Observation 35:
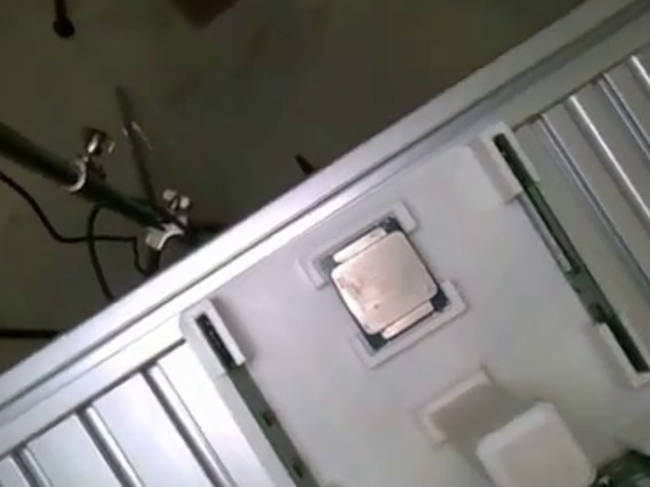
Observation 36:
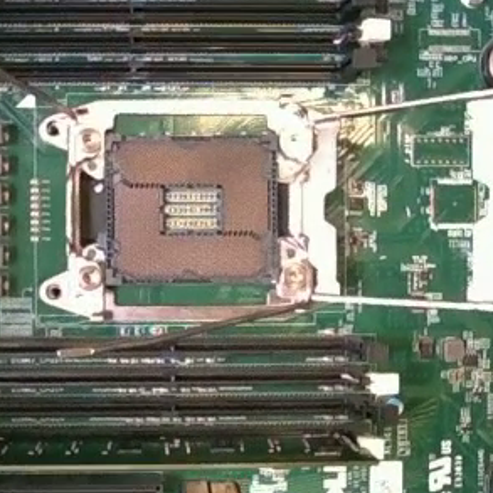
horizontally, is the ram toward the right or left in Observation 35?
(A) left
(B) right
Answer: B
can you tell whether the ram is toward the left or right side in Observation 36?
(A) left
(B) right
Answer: A
